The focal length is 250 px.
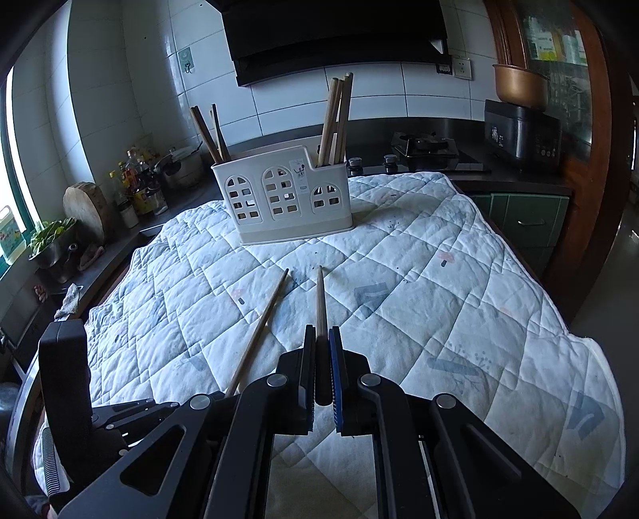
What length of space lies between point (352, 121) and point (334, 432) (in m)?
1.07

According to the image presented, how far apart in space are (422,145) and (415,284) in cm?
66.4

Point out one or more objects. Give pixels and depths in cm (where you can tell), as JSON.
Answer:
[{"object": "round chopping block", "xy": [86, 208]}, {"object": "quilted white cloth", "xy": [439, 288], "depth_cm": 24.9}, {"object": "gas stove", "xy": [423, 145], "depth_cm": 69.5}, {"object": "range hood", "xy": [335, 40]}, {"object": "black cooker", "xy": [519, 132]}]

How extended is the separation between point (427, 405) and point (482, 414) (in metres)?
0.13

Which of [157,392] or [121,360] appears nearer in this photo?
[157,392]

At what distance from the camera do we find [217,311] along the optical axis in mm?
284

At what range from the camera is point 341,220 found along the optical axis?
1.203 ft

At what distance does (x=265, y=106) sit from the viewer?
88.8 centimetres

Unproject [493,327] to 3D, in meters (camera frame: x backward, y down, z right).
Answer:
(-0.192, 0.055, 0.172)

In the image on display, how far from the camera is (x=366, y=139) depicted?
3.080 feet

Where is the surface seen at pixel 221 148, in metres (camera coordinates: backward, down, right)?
(-0.336, -0.197, -0.155)

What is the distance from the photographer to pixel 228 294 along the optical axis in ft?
1.00

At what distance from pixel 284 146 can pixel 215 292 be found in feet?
0.79

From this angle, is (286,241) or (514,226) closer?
(286,241)

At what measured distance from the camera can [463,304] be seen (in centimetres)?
22.5

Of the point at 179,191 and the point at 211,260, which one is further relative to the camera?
the point at 179,191

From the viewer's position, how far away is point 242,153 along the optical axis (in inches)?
13.84

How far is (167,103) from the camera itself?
838mm
